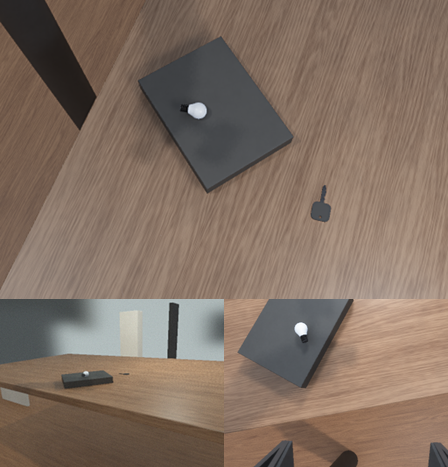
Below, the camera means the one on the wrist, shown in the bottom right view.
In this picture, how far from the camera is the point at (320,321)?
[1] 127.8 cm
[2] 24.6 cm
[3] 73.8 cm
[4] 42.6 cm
[4] 42.6 cm
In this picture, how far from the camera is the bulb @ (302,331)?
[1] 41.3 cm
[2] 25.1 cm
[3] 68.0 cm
[1] 41.3 cm
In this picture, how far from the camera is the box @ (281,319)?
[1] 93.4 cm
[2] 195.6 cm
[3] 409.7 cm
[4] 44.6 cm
[4] 44.6 cm
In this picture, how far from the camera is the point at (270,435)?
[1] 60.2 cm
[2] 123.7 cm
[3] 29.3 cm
[2] 123.7 cm
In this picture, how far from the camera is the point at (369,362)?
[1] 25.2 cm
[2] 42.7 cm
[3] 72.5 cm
[2] 42.7 cm
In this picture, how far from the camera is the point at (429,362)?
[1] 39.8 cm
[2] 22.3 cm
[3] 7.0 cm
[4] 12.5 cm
[1] 39.8 cm
